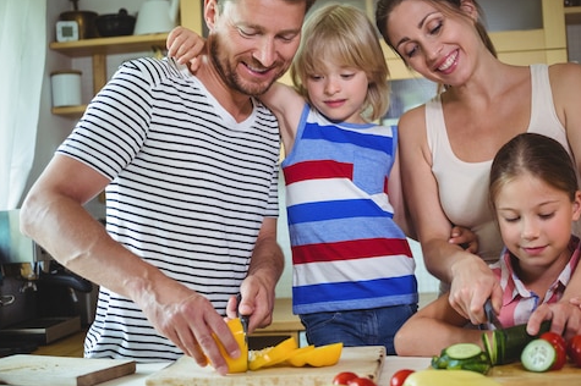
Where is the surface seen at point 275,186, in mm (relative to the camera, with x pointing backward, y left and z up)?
(-1886, 34, 16)

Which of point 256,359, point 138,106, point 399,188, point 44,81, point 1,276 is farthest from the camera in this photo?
point 44,81

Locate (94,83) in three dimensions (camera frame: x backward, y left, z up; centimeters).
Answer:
(-408, 98, 55)

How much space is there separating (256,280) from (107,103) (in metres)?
0.43

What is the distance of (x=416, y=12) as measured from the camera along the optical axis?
1709mm

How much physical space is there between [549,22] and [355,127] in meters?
1.95

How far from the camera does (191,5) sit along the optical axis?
3.61 meters

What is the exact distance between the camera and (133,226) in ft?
5.33

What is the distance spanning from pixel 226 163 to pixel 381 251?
40 centimetres

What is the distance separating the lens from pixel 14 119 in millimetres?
3159

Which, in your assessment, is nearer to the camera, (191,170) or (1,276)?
(191,170)

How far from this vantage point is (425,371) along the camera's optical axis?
0.99 meters

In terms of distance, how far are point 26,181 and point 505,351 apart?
8.57ft

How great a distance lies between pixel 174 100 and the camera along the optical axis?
1639 millimetres

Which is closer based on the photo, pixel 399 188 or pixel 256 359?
pixel 256 359

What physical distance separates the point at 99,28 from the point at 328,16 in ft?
7.44

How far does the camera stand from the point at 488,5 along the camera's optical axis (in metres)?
3.52

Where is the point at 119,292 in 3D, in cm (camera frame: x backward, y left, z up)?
(-132, 28, -16)

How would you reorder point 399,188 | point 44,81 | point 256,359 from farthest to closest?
point 44,81 > point 399,188 > point 256,359

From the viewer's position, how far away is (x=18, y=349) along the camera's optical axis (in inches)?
101

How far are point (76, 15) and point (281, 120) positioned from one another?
236cm

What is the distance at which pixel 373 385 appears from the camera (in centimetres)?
102

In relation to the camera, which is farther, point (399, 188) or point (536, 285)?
point (399, 188)
